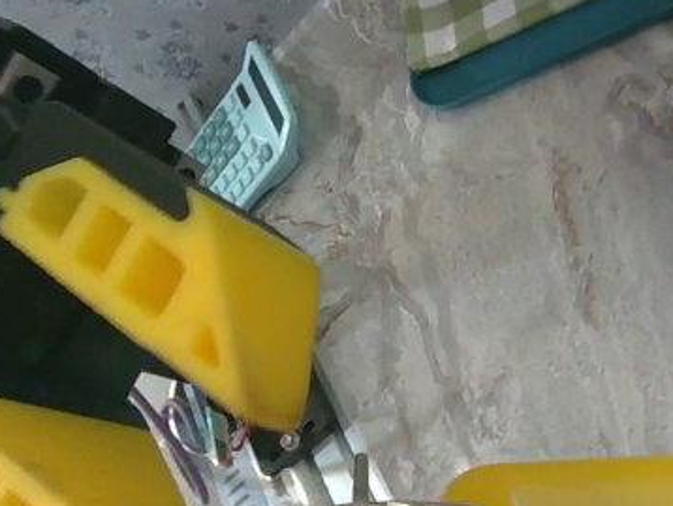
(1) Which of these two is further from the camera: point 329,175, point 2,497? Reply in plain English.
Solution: point 329,175
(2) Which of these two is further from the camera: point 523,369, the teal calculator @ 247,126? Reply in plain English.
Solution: the teal calculator @ 247,126
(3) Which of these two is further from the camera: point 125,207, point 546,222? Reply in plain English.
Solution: point 546,222
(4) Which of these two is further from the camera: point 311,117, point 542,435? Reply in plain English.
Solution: point 311,117
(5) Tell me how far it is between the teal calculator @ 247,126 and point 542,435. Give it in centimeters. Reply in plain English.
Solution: About 37 cm apart.
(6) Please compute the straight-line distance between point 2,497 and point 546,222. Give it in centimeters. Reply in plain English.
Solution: About 39 cm.
